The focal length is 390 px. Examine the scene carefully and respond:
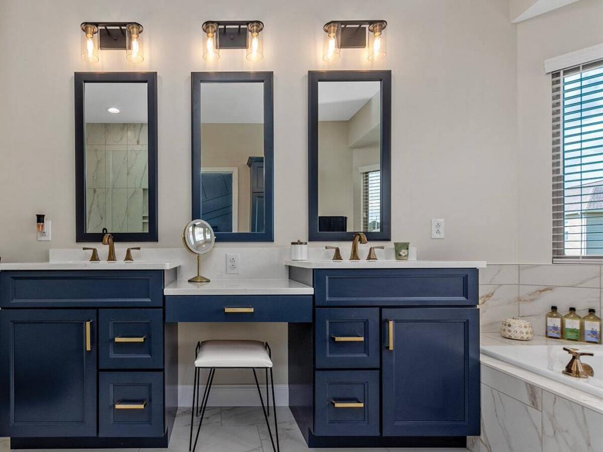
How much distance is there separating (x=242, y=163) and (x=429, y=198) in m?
1.13

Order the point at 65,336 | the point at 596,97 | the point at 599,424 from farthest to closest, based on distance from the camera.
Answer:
the point at 596,97 > the point at 65,336 > the point at 599,424

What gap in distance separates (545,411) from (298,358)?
1.08 m

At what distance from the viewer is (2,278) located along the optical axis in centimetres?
173

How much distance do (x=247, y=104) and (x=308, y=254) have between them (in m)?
0.95

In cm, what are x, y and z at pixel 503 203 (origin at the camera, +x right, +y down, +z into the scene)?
(122, -14, 232)

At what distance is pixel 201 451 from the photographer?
1765mm

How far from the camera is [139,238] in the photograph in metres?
2.22

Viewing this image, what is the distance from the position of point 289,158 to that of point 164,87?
833mm

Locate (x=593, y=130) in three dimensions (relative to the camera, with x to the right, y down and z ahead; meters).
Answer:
(1.58, -0.51, 2.08)

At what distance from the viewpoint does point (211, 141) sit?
7.40ft

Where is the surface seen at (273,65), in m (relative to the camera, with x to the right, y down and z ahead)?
(-0.16, -0.95, 2.27)

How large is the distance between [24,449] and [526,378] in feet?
7.34

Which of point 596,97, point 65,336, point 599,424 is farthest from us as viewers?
point 596,97

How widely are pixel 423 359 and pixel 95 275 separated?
5.00 feet

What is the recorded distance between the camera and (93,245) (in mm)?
2217

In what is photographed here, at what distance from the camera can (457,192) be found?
7.60 ft

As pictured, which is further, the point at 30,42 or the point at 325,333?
the point at 30,42

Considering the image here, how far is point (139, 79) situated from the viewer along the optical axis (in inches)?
88.0

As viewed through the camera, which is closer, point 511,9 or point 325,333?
point 325,333

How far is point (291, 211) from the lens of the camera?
2275mm

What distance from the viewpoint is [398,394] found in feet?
5.68

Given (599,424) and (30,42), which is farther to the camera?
(30,42)
